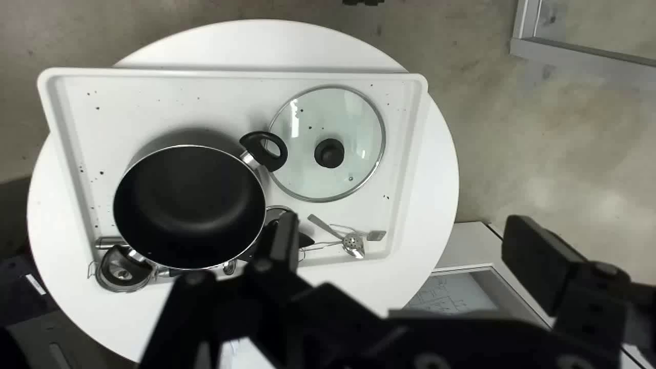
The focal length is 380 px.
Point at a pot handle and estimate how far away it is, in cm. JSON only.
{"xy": [264, 151], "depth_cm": 60.7}
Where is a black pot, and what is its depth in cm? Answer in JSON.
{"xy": [189, 205], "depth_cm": 74.3}
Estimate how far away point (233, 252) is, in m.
0.733
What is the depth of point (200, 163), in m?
0.708
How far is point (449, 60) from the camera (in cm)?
149.6
